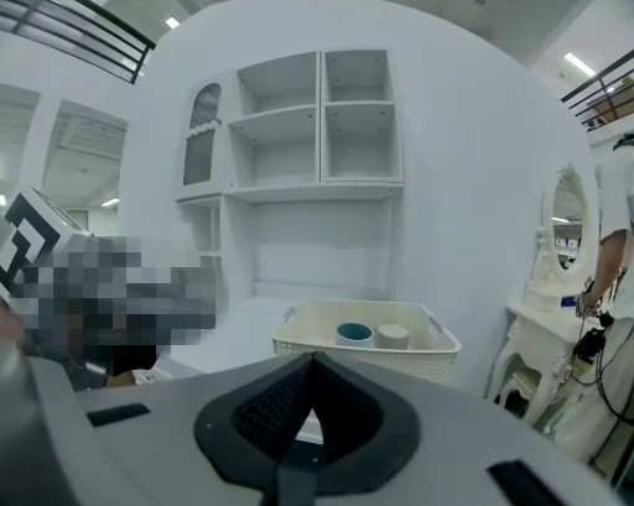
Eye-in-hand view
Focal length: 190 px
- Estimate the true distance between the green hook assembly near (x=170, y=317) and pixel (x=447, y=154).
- No green hook assembly in view, so I can't say.
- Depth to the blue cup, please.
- It's about 40.5 cm away.
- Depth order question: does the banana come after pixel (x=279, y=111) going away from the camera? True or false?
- This photo doesn't show any banana.
